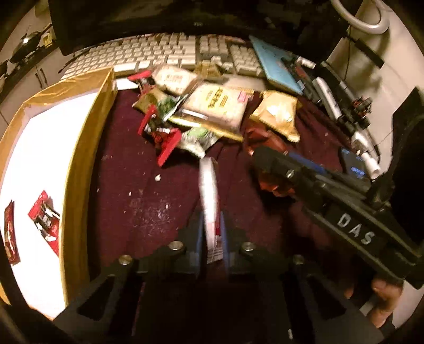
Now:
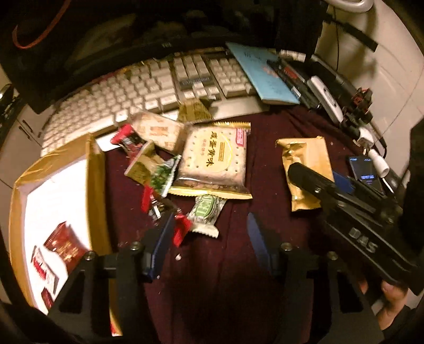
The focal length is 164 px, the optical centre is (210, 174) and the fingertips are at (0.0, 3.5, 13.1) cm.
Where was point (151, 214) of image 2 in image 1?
[146, 129]
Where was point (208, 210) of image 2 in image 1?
[201, 135]
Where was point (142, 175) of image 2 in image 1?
[148, 105]
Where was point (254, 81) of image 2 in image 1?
[265, 66]
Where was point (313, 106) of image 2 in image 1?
[314, 100]
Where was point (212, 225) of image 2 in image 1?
[200, 148]
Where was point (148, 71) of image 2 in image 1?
[177, 39]
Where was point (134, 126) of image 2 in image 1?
[153, 73]
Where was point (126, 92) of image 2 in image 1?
[153, 50]
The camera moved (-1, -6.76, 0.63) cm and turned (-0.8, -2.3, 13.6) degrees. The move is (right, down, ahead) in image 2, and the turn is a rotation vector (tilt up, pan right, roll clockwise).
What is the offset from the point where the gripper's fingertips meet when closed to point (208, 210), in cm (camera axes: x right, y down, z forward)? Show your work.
In image 1: (201, 135)
Lens distortion: small
Corrected for the turn = (201, 135) rotated by (0.8, 2.3, -13.6) degrees = (198, 135)
Parallax in y = 135 - 210 = -75 px
Pixels from centre = 135 - 174 = -39 px
Depth = (focal length * move down - pixels from centre * move ahead) / parallax = (164 * (-6.76) - (-39) * 0.63) / (-75) = (-1108.64 - (-24.57)) / (-75) = -1084.07 / (-75) = 14.5 cm
Right of the camera = (x - centre x) * depth / focal length = (208 - 210) * 14.5 / 164 = -0.2 cm
Down from the camera = (y - centre y) * depth / focal length = (210 - 174) * 14.5 / 164 = 3.2 cm
Offset = (right, down, depth) - fingertips = (-0.2, 3.2, 14.5) - (0.0, 3.5, 13.1) = (-0.2, -0.3, 1.4) cm
Would the fingertips close on that exact spot? maybe
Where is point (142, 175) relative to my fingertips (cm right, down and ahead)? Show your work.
In image 1: (148, 105)
Lens distortion: too large to triangulate
Depth by eye: about 16.9 cm
Right of the camera: about -7.5 cm
Down from the camera: about 0.1 cm
Offset = (right, down, depth) - fingertips = (-7.5, 0.1, 16.9) - (0.0, 3.5, 13.1) = (-7.5, -3.4, 3.8) cm
Would the fingertips close on that exact spot? no
